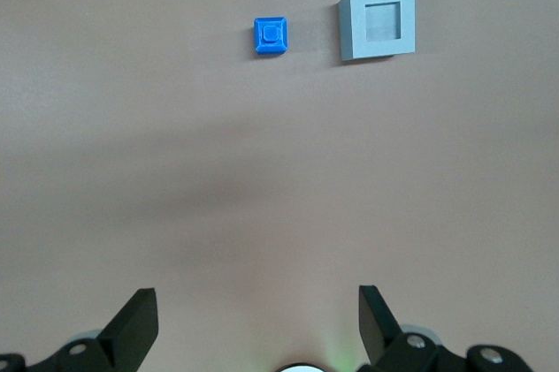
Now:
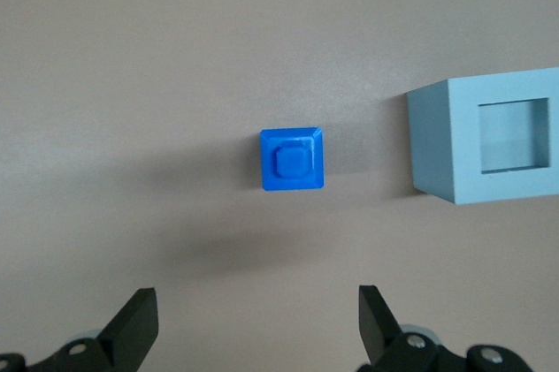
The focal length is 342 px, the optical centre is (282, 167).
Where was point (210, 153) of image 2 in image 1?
[224, 38]
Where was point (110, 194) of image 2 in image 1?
[166, 63]
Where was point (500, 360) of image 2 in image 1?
on the gripper
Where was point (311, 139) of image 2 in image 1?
[281, 22]
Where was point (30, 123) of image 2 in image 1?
[117, 19]
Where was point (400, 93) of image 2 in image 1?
[334, 3]
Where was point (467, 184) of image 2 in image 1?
[359, 47]
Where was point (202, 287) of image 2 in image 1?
[221, 119]
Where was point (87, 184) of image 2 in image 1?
[152, 57]
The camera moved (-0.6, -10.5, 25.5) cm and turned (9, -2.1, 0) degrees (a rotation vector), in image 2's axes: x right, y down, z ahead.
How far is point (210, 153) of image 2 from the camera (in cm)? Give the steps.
Match in image 1: (224, 38)
Lens distortion: small
Corrected for the turn = (224, 38) rotated by (-9, 2.1, 0) degrees = (239, 97)
Shift in y = 97 - 153 = -56 px
Pixels from centre = 97 - 167 = -70 px
Depth = (focal length * move down - pixels from centre * move ahead) / shift = (342 * (-10.5) - (-70) * 25.5) / (-56) = (-3591 - (-1785)) / (-56) = -1806 / (-56) = 32.2 cm
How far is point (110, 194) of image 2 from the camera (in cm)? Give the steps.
Match in image 1: (166, 63)
Lens distortion: small
Corrected for the turn = (166, 63) rotated by (-9, 2.1, 0) degrees = (183, 120)
Shift in y = 120 - 194 = -74 px
Pixels from centre = 120 - 167 = -47 px
Depth = (focal length * move down - pixels from centre * move ahead) / shift = (342 * (-10.5) - (-47) * 25.5) / (-74) = (-3591 - (-1198.5)) / (-74) = -2392.5 / (-74) = 32.3 cm
